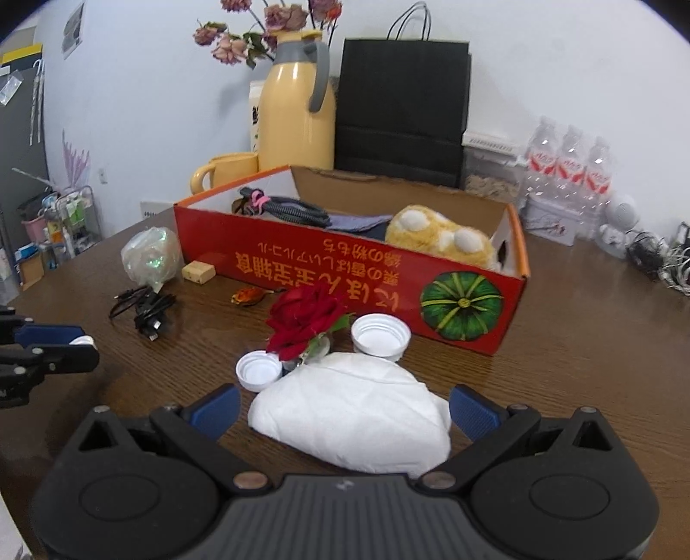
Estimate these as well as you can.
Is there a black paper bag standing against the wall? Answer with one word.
Yes

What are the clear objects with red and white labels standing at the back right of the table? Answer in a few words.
Plastic bottles

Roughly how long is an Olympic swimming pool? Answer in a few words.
50 metres long

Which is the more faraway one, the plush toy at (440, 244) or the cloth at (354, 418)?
The plush toy

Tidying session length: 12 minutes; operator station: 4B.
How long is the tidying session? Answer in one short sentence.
The tidying session is 12 minutes long.

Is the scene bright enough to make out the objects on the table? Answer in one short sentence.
Yes, the scene is lit well enough to make out the objects on the table.

